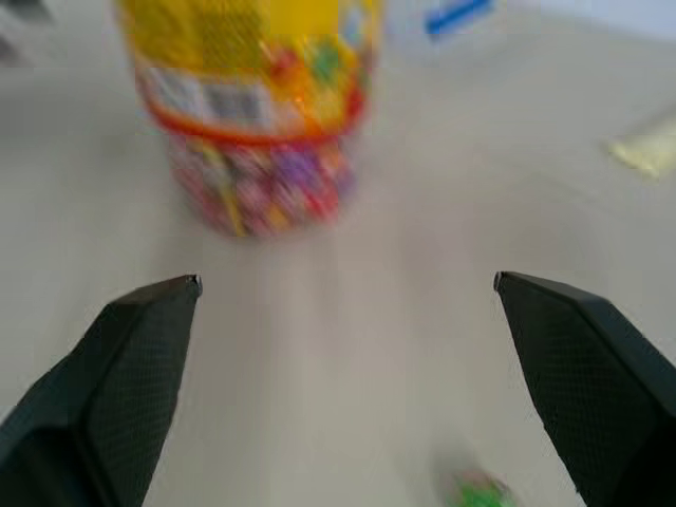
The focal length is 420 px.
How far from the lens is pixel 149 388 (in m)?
0.072

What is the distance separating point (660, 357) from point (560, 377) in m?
0.017

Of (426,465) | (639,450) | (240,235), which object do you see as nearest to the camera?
(639,450)

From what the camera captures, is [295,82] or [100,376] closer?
[100,376]

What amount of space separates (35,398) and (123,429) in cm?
1.3

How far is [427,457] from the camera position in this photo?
6.95 inches

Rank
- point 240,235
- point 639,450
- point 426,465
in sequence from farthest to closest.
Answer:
1. point 240,235
2. point 426,465
3. point 639,450

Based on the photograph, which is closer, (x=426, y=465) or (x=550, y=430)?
(x=550, y=430)

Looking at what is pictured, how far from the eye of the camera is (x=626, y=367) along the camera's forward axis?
0.200 ft

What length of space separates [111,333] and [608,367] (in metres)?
0.079

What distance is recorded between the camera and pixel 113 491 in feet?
0.202

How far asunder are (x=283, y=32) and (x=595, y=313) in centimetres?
15.0

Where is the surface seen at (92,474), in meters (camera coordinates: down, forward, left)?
(0.031, 0.058, 0.034)

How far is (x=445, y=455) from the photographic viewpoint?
0.573 feet

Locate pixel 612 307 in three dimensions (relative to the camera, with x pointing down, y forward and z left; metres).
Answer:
(0.010, 0.072, -0.049)

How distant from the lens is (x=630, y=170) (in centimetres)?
32.6

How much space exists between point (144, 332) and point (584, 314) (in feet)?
0.247

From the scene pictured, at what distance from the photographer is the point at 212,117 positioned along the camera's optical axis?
19.4 cm

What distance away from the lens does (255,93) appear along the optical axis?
0.184 meters

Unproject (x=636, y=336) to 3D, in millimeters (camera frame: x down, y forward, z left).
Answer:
(13, 66, -49)

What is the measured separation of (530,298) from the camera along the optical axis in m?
0.087

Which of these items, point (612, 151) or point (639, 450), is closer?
point (639, 450)
